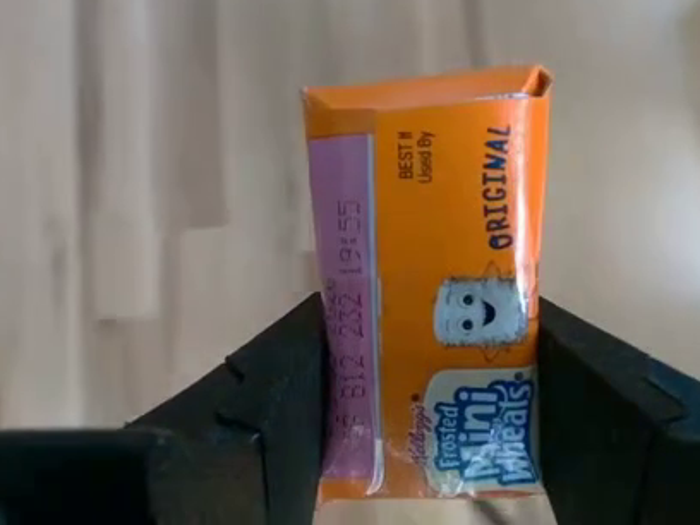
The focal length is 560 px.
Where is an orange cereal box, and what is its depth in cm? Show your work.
Pixel: (426, 146)
Endpoints: (324, 288), (535, 279)
Apparent size = √((535 - 324)² + (288 - 279)²) = 211 px
True size ≈ 3.2 cm
Distance = focal length · true size / apparent size = 560 · 3.2 / 211 = 8.5 cm
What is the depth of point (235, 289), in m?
0.339
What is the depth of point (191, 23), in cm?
35.7
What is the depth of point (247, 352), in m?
0.078
